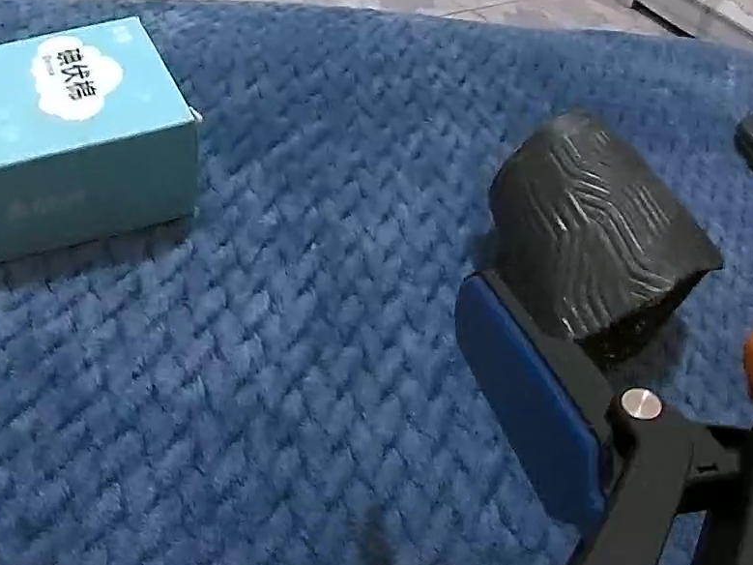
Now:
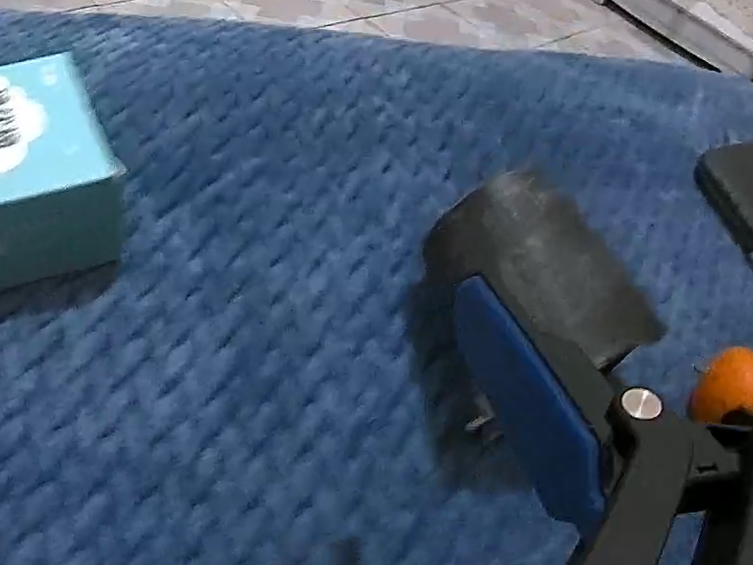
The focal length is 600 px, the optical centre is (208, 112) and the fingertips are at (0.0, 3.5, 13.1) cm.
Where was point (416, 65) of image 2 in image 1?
[464, 38]
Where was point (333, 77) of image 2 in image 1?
[387, 50]
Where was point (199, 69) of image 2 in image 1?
[256, 43]
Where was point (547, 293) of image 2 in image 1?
[611, 224]
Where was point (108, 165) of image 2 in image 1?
[187, 112]
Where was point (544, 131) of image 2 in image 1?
[590, 97]
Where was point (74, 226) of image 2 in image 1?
[154, 173]
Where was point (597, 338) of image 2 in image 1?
[665, 263]
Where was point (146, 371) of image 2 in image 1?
[226, 319]
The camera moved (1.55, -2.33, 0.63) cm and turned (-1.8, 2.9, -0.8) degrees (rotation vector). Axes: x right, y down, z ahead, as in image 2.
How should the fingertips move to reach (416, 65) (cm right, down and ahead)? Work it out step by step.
Match in image 1: (464, 38)
Lens distortion: too large to triangulate
Depth by eye ≈ 31.1 cm
Right of the camera ≈ 11.3 cm
Down from the camera ≈ -2.6 cm
From the fingertips = (right, down, depth) - fingertips = (11.3, -2.6, 31.1) - (0.0, 3.5, 13.1) = (11.3, -6.1, 18.0) cm
Would the fingertips close on that exact spot? no
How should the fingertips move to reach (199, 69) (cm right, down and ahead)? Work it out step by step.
Match in image 1: (256, 43)
Lens distortion: small
With the camera's turn undone = (256, 43) rotated by (1.8, -2.9, 0.8) degrees = (227, 25)
Shift in y = 25 - 69 = -44 px
Pixels from centre = 25 - 112 = -87 px
Depth = (focal length × move down - pixels from centre × move ahead) / shift = (600 × (-2.33) - (-87) × 0.63) / (-44) = (-1398 - (-54.81)) / (-44) = -1343.19 / (-44) = 30.5 cm
Right of the camera = (x - centre x) × depth / focal length = (199 - 208) × 30.5 / 600 = -0.5 cm
Down from the camera = (y - centre y) × depth / focal length = (69 - 112) × 30.5 / 600 = -2.2 cm
From the fingertips = (right, down, depth) - fingertips = (-0.5, -2.2, 30.5) - (0.0, 3.5, 13.1) = (-0.5, -5.7, 17.4) cm
Would the fingertips close on that exact spot? no
